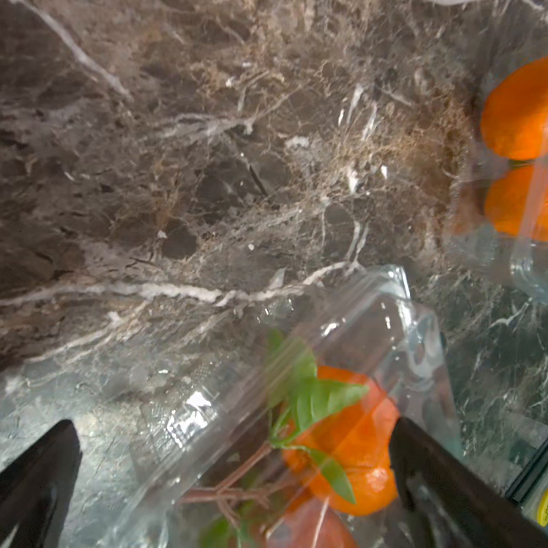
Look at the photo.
1. Relative to the hand, does the orange near (516, 109) fall on the left or right?
[a] right
[b] left
a
2. Quick one: gripper-relative move to the container near (544, 196), all three components?
[a] right 188 mm / up 31 mm / forward 122 mm
[b] left 188 mm / down 31 mm / forward 122 mm
[c] left 188 mm / up 31 mm / forward 122 mm
[d] right 188 mm / down 31 mm / forward 122 mm
a
3. Report the orange near (516, 109)'s offset above or below the gripper's aim line in the gripper frame.
[a] down 72 mm
[b] up 72 mm
b
4. Estimate the camera's range to the orange near (516, 109).
[a] 374 mm
[b] 129 mm
[c] 220 mm
[d] 76 mm
c
